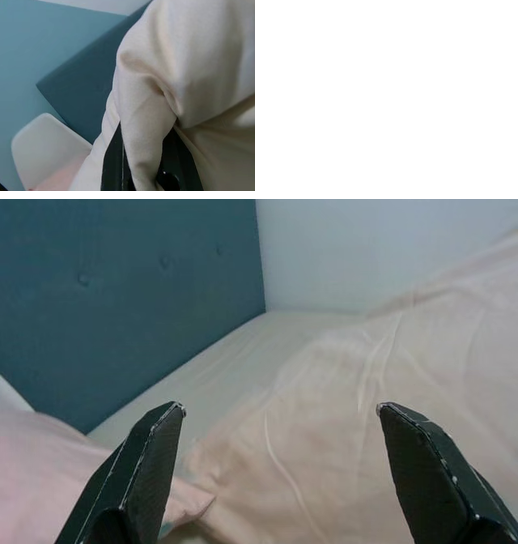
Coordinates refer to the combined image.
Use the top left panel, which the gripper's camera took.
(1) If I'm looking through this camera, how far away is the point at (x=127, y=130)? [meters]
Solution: It's roughly 0.067 meters from the lens.
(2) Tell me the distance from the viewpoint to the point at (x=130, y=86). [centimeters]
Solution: The camera is 6.9 centimeters from the point at (x=130, y=86).
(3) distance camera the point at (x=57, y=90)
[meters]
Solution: 0.877 meters, roughly.
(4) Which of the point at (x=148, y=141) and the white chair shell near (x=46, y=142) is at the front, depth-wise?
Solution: The closer one is the point at (x=148, y=141).
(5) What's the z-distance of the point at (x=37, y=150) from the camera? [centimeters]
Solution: It's 86.5 centimeters away.
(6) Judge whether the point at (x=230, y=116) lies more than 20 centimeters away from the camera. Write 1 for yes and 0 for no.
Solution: 0
